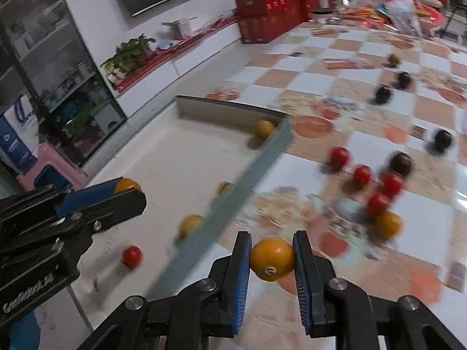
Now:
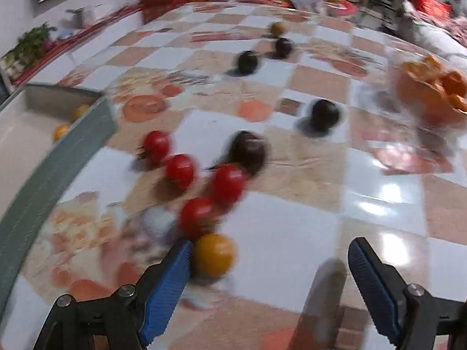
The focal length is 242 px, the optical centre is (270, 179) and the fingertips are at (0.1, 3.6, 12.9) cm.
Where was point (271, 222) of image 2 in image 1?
[416, 210]
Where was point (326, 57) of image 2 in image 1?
[435, 86]
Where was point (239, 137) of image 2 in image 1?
[398, 156]
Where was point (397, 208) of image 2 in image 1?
out of view
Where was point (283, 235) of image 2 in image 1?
[423, 217]
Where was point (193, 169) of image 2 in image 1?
[369, 175]
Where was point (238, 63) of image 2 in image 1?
[376, 94]
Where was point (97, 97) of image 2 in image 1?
[281, 116]
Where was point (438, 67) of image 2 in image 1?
out of view
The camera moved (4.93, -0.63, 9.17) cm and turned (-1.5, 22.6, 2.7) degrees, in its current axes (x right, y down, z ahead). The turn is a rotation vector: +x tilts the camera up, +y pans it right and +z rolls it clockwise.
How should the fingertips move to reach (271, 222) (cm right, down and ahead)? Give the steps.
Match in image 1: (416, 210)
Lens distortion: too large to triangulate
Depth by eye ≈ 13.5 cm
Right of the camera = (x − centre x) × depth / focal length = (271 − 270) × 13.5 / 242 = 0.1 cm
Down from the camera = (y − centre y) × depth / focal length = (222 − 179) × 13.5 / 242 = 2.4 cm
Offset = (right, down, depth) − fingertips = (0.1, 2.4, 13.5) − (0.1, 3.6, 12.9) = (0.0, -1.2, 0.6) cm
Between the fingers? maybe
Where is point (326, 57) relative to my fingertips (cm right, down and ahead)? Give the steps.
Match in image 1: (435, 86)
Lens distortion: too large to triangulate
Depth by eye ≈ 28.4 cm
Right of the camera ≈ 7.4 cm
Down from the camera ≈ -16.1 cm
Offset = (right, down, depth) − fingertips = (7.4, -16.1, 28.4) − (0.1, 3.6, 12.9) = (7.3, -19.7, 15.5) cm
Between the fingers? no
